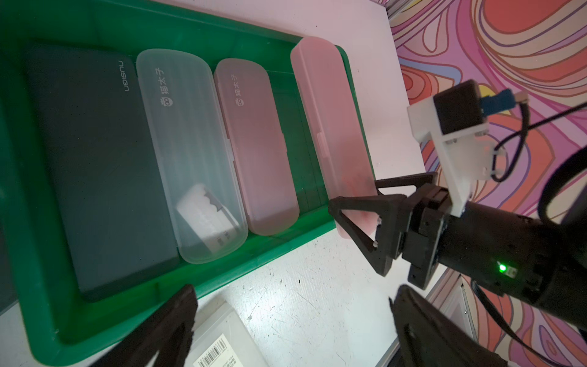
Point (149, 227) further away than point (105, 323)? Yes.
Measure point (468, 83) to point (464, 345), straight line. Give it in centimetres. 16.8cm.
Say how far point (123, 200) is from point (149, 227). Give it in centimetres. 3.0cm.
